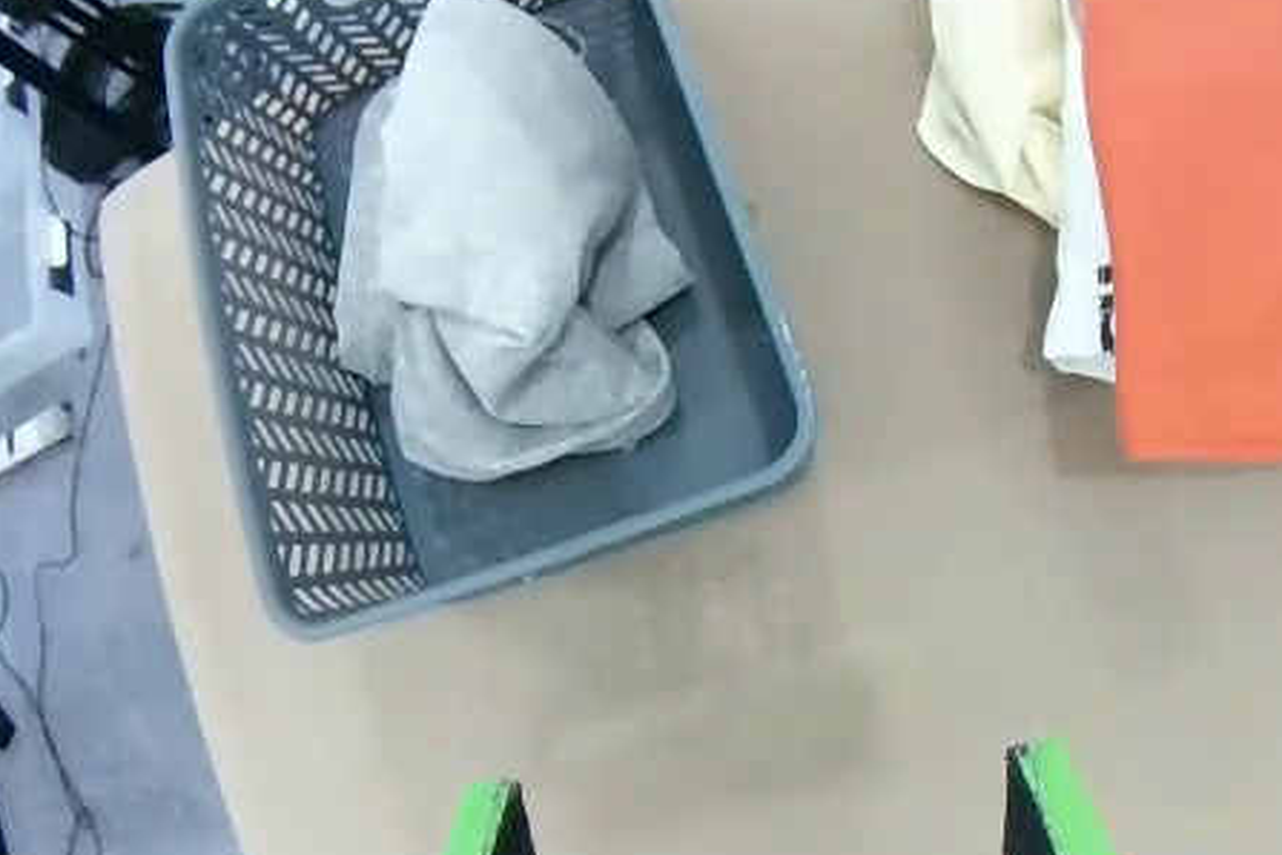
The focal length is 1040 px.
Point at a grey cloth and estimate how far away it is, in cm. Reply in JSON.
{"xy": [506, 268], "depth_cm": 38.6}
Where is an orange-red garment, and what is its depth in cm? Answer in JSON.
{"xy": [1271, 18], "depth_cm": 34.4}
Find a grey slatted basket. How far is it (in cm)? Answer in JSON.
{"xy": [365, 540], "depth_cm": 45.6}
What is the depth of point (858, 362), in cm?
47.0
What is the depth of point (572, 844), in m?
0.48
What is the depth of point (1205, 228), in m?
0.35
